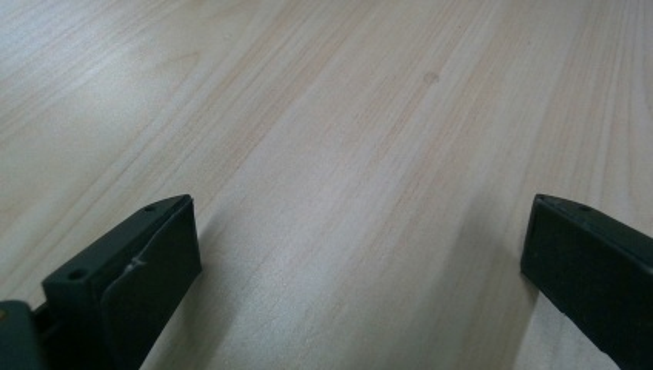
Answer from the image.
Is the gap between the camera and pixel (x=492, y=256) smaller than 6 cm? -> no
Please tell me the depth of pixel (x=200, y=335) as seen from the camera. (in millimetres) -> About 84 mm.
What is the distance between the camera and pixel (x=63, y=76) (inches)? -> Depth: 5.2 in.
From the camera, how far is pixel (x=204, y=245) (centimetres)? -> 10.1 cm from the camera.
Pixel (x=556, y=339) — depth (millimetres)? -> Close to 90 mm.
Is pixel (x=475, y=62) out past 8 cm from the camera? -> yes
